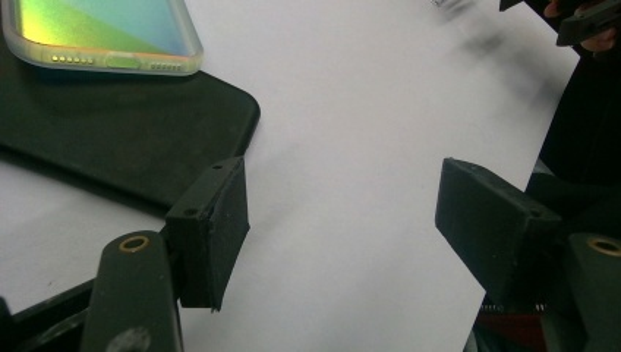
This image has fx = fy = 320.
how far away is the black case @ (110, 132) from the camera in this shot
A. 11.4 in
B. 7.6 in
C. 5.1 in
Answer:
C. 5.1 in
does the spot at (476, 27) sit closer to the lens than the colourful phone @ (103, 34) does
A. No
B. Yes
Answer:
A. No
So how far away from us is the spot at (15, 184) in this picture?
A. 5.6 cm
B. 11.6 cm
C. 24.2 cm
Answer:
B. 11.6 cm
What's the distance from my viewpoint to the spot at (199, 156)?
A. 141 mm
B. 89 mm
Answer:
A. 141 mm
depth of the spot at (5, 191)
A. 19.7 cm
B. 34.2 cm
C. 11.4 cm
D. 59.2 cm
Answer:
C. 11.4 cm
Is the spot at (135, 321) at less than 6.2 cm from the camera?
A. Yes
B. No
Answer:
A. Yes
